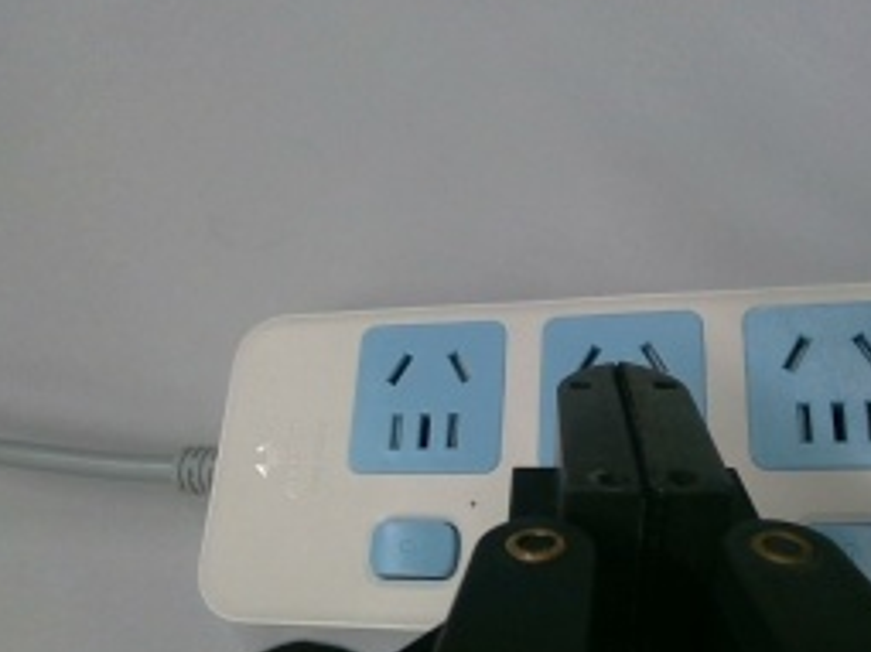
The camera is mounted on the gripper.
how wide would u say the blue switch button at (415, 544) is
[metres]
0.012 metres.
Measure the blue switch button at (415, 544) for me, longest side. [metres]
0.018 metres.
